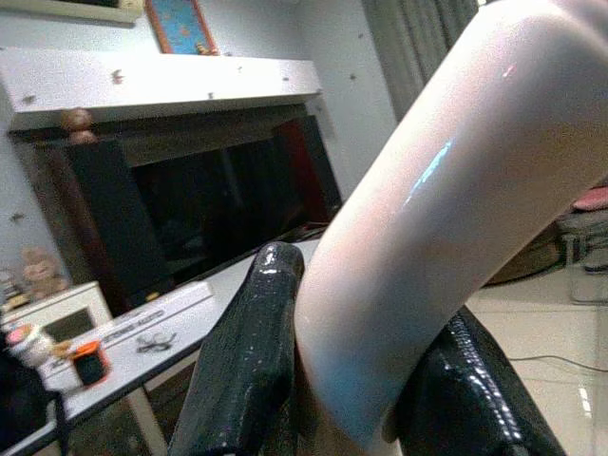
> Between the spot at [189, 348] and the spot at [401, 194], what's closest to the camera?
The spot at [401, 194]
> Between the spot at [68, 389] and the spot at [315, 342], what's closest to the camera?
The spot at [315, 342]
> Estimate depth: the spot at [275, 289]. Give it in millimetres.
67 mm
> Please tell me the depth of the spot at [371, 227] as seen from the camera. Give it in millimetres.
59 mm
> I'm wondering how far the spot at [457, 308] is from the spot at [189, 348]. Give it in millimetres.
980 mm
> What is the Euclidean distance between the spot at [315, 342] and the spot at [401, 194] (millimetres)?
27 mm
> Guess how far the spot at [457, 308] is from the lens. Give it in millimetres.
62 mm
